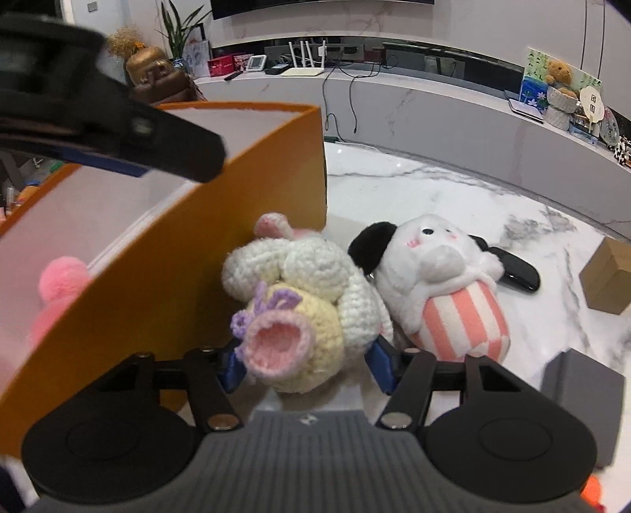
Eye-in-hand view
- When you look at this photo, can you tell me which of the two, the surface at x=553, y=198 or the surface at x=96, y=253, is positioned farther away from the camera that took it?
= surface at x=553, y=198
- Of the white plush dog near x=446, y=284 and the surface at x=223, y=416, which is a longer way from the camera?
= white plush dog near x=446, y=284
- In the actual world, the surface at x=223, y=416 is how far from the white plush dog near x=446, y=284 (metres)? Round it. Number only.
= 0.13
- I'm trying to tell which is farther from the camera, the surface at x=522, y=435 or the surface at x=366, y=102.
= surface at x=366, y=102
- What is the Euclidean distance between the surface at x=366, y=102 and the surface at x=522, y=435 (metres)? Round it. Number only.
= 1.29
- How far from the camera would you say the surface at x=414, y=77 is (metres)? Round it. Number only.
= 1.08
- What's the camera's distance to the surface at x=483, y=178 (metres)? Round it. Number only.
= 1.02
